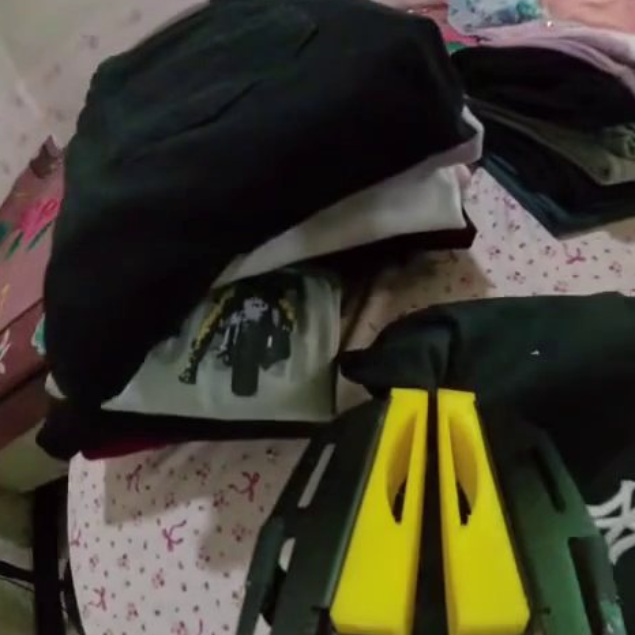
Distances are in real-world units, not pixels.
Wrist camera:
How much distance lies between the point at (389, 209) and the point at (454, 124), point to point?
98 millimetres
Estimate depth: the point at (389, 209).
294 millimetres
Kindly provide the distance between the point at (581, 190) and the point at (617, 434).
300 millimetres
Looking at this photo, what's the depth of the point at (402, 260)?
453 millimetres
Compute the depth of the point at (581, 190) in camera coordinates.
379 millimetres
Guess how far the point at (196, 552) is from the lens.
330 millimetres
